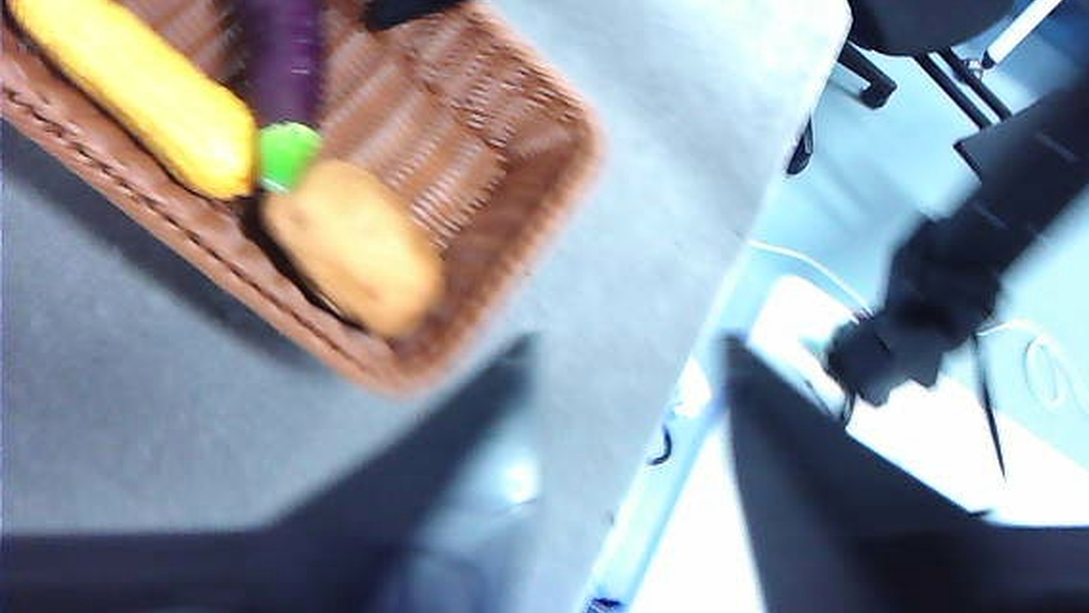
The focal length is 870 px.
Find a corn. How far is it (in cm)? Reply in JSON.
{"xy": [131, 79], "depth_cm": 43.1}
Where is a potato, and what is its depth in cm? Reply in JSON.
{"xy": [351, 246], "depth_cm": 45.5}
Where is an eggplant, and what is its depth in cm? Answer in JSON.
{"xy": [275, 12], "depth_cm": 47.7}
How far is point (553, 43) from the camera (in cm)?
68.7
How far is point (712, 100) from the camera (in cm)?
73.8
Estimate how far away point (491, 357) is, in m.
0.533
